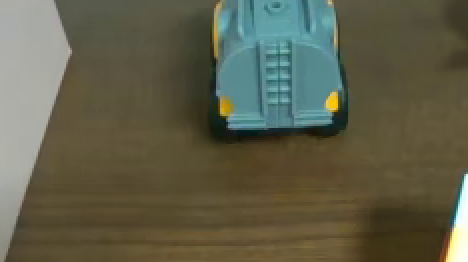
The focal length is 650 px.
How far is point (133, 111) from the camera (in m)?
0.327
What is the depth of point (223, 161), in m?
0.302
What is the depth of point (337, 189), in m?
0.289
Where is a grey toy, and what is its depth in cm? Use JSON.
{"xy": [281, 91], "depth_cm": 26.8}
